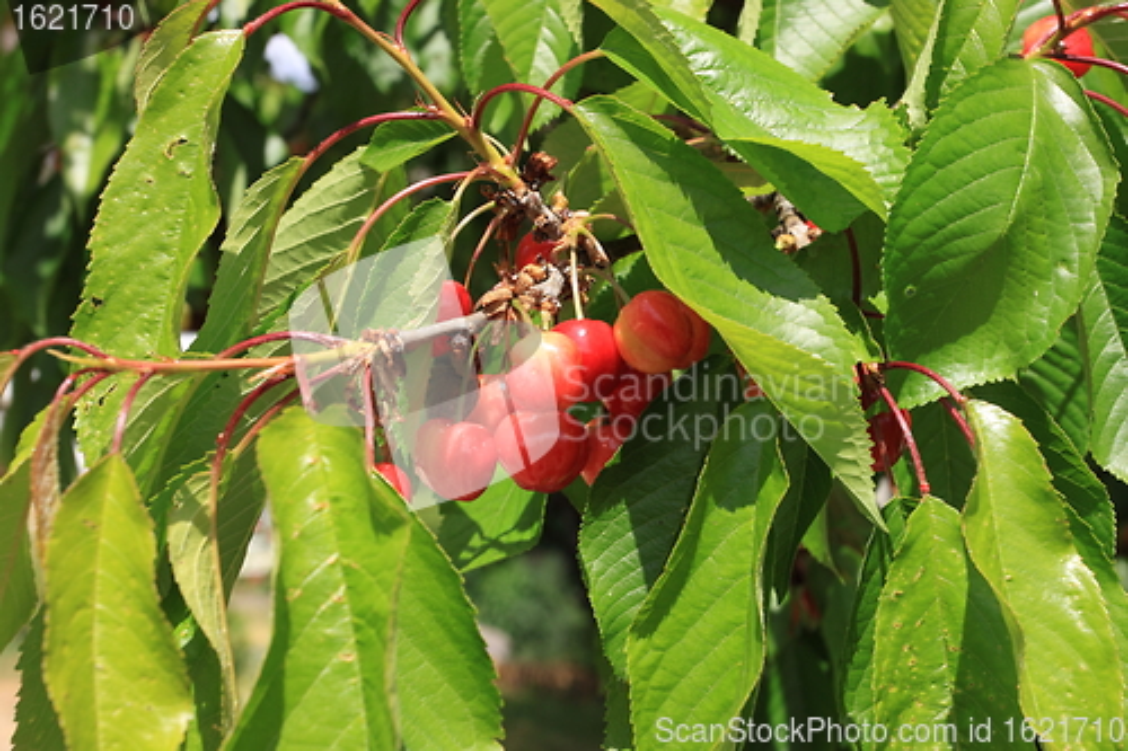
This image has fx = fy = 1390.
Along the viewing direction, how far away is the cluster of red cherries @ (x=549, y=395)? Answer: 0.303 meters
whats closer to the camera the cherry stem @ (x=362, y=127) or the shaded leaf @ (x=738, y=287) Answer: the shaded leaf
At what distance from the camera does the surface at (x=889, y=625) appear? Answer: 0.281 meters
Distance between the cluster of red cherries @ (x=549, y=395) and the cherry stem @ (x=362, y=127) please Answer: 0.093 meters
